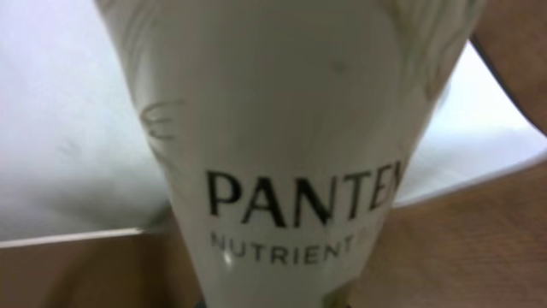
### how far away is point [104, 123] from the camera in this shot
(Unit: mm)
284 mm.

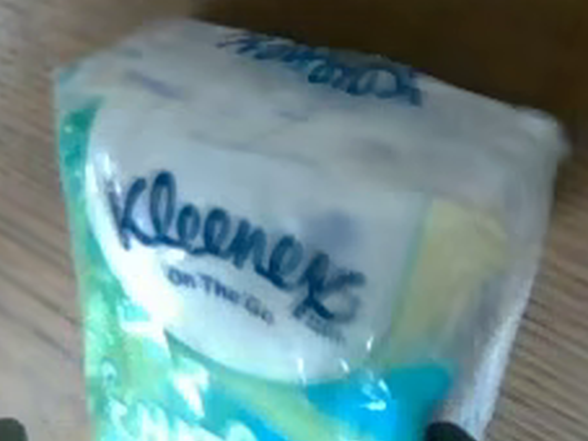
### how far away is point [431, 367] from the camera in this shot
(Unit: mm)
81 mm.

